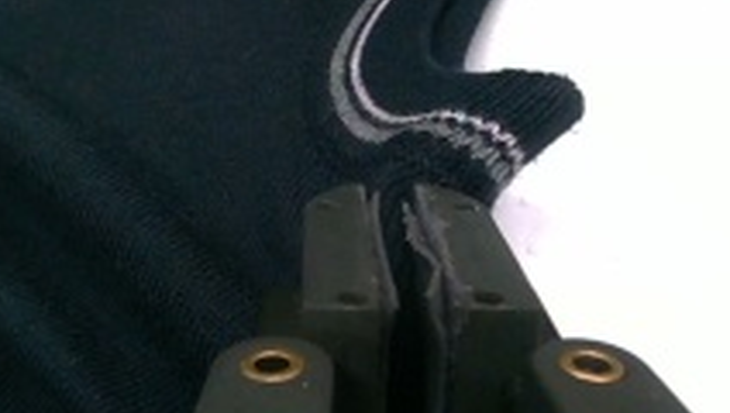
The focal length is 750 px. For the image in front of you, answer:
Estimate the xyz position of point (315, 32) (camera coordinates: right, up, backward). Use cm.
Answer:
(-1.4, 4.8, -20.8)

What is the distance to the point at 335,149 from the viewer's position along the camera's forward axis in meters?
0.175

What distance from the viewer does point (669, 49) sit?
8.39 inches

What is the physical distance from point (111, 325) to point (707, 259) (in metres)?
0.129

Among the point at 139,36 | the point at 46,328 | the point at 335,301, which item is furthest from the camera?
the point at 139,36

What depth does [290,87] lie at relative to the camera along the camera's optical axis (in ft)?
0.644

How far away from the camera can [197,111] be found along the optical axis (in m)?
0.194

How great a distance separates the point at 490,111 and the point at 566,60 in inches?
2.69

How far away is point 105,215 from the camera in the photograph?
16.5 cm

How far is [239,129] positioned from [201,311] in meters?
0.060

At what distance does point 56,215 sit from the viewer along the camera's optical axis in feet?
0.553

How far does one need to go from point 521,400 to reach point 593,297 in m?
0.098

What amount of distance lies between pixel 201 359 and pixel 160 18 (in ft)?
0.390

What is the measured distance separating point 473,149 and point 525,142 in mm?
10

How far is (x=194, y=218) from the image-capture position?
17.0cm

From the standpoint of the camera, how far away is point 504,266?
8.7 cm

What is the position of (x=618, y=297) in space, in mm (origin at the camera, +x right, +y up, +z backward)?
(54, -20, -163)

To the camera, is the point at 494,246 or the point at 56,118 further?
the point at 56,118

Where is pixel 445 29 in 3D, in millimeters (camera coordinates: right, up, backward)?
(21, 48, -204)

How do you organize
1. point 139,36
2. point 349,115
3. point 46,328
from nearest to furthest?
point 46,328
point 349,115
point 139,36

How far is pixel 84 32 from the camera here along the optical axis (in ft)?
0.700

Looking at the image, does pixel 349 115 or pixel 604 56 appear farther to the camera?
pixel 604 56
